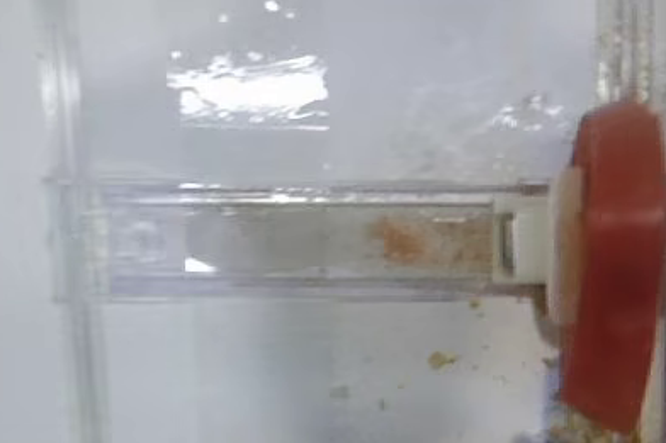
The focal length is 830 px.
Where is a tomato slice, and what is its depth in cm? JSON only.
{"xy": [624, 235], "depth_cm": 18.2}
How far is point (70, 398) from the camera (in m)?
0.268
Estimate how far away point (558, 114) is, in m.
0.250
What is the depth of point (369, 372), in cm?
26.4
